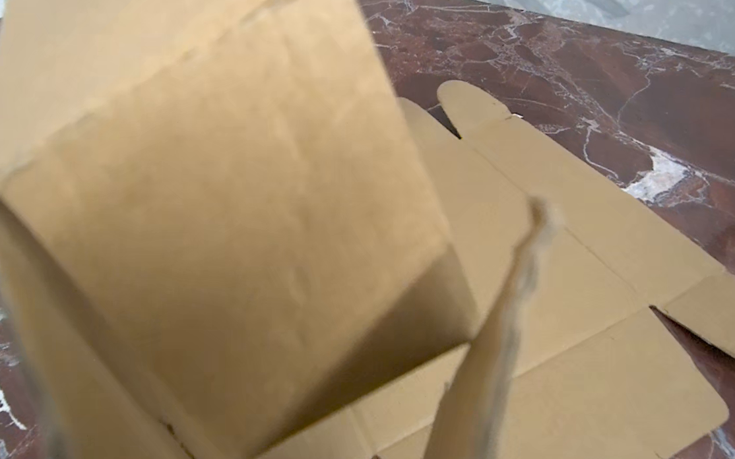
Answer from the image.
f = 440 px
* **farther from viewpoint point column 724, row 351 vs point column 609, row 179:** point column 609, row 179
* **farther from viewpoint point column 559, row 167 vs point column 90, row 55:** point column 559, row 167
* **farther from viewpoint point column 428, row 33 vs point column 675, row 153:** point column 428, row 33
* **lens-to-point column 654, row 435 distance:** 19 cm
